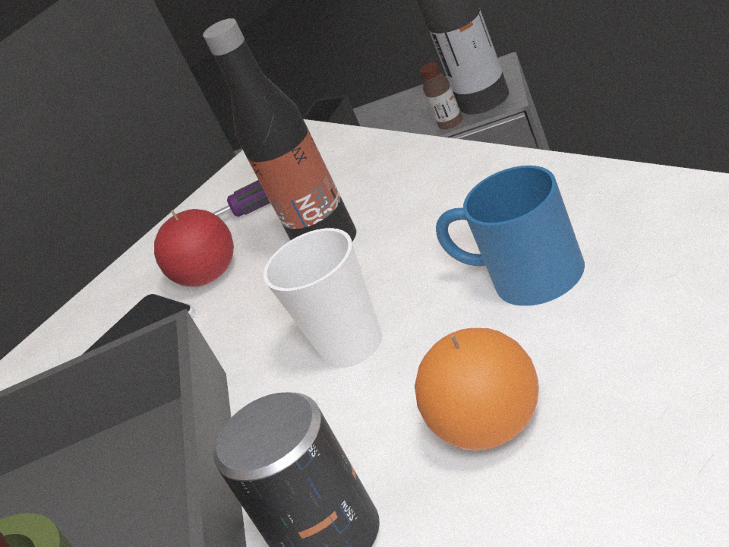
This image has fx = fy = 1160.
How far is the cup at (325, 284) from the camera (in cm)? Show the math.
Real size ≈ 11.1 cm
Opposite edges: (292, 239), (375, 350)
Apparent size = √((375 - 292)² + (350 - 239)²) = 139 px
Depth = focal length × real size / apparent size = 1160 × 11.1 / 139 = 92.6 cm
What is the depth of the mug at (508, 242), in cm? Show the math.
Real size ≈ 10.5 cm
Opposite edges: (486, 179), (530, 305)
Apparent size = √((530 - 486)² + (305 - 179)²) = 133 px
Depth = focal length × real size / apparent size = 1160 × 10.5 / 133 = 91.6 cm
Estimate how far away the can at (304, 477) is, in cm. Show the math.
Real size ≈ 7.2 cm
Opposite edges: (246, 511), (345, 455)
Apparent size = √((345 - 246)² + (511 - 455)²) = 114 px
Depth = focal length × real size / apparent size = 1160 × 7.2 / 114 = 73.3 cm
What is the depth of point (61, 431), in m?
0.975
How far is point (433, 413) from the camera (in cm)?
76.5
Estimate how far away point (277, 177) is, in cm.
101.2
